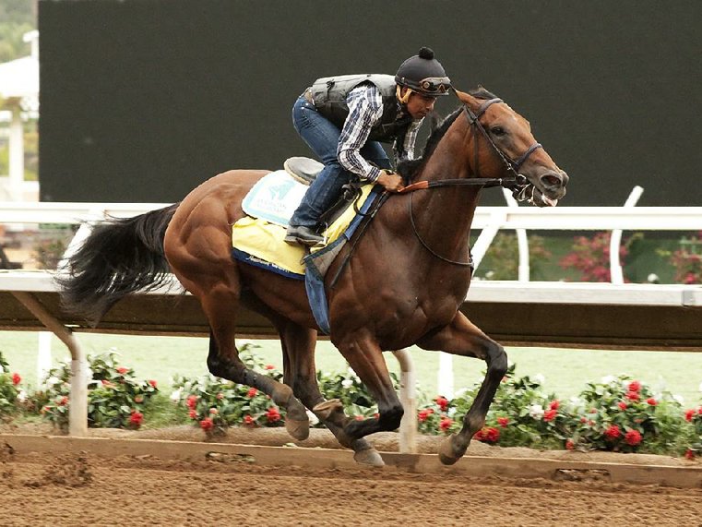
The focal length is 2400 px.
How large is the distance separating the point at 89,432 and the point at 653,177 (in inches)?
318

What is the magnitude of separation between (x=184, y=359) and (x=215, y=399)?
5543 millimetres

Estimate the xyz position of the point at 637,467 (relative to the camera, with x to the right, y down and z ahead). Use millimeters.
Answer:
(1212, 862, 10140)

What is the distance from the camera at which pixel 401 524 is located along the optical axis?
27.6 feet

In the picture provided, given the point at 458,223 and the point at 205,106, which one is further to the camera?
the point at 205,106

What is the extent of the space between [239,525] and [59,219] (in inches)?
199

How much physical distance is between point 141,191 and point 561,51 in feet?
12.9

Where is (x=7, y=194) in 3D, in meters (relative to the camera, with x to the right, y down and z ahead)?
(-8.54, -1.72, 59.72)

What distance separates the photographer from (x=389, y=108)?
31.9ft

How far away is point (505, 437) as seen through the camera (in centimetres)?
1128

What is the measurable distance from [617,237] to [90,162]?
27.1 feet

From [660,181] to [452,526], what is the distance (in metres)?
11.1

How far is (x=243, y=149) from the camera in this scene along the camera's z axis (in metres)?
20.5

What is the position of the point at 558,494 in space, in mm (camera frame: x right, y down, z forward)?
(827, 919, 9562)

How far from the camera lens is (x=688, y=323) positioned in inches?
412

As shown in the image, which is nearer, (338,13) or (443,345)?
(443,345)

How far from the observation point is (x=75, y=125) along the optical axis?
2128cm

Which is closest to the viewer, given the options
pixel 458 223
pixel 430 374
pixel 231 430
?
pixel 458 223

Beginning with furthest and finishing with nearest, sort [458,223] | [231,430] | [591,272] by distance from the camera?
[591,272], [231,430], [458,223]

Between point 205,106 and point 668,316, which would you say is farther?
point 205,106

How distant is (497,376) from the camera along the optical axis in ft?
31.1

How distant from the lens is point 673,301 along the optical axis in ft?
31.9

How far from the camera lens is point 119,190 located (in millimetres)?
20876
